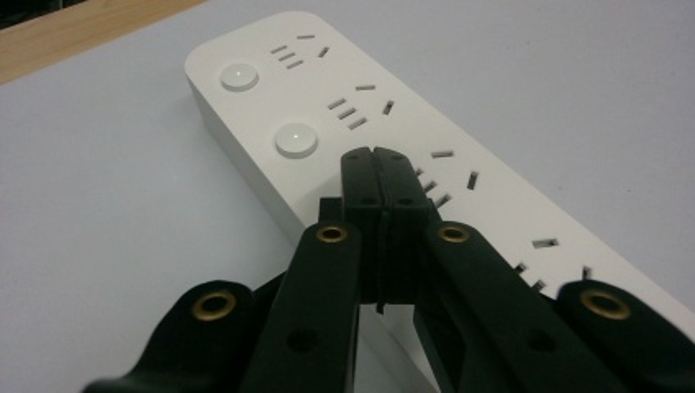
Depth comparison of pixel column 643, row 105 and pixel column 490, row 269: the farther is pixel column 643, row 105.
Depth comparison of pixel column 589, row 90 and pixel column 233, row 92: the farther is pixel column 589, row 90.
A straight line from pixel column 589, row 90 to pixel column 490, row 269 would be 17.3cm long.
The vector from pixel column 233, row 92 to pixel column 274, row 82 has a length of 1.6cm.
